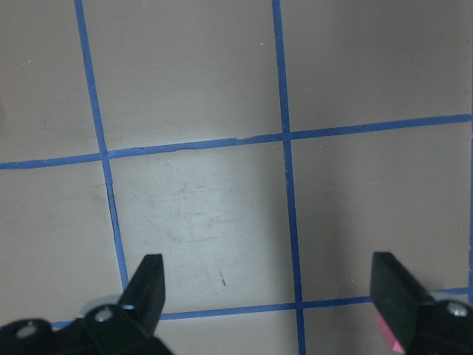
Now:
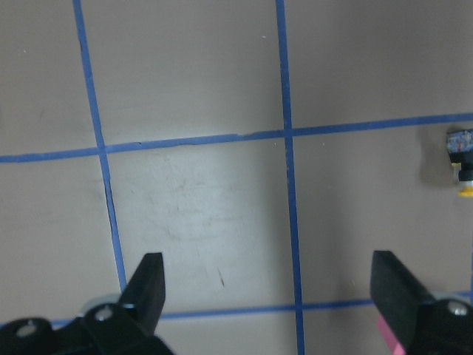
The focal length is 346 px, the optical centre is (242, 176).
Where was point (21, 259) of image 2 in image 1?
[26, 262]
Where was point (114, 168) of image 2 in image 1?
[117, 173]
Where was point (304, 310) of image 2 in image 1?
[305, 309]
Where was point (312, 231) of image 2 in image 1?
[311, 232]
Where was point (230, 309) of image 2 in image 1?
[232, 309]
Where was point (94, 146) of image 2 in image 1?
[97, 151]
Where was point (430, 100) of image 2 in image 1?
[425, 102]
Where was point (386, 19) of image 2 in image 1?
[380, 24]
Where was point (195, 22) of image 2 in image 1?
[194, 29]
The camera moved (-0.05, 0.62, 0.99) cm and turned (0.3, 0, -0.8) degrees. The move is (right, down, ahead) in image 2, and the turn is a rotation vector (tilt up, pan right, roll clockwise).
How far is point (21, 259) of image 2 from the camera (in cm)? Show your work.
In image 1: (26, 262)
Lens distortion: small
With the camera's turn undone = (26, 262) rotated by (-0.3, 0, 0.8) degrees = (25, 261)
Parallax in x = 25 - 21 = 4 px, too small to triangulate
Depth by eye ≈ 47.2 cm
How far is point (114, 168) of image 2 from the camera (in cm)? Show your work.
In image 1: (117, 173)
Lens distortion: small
With the camera's turn undone = (117, 173) rotated by (-0.3, 0, 0.8) degrees = (117, 173)
Parallax in y = 173 - 168 = 5 px, too small to triangulate
Depth by eye ≈ 44.5 cm
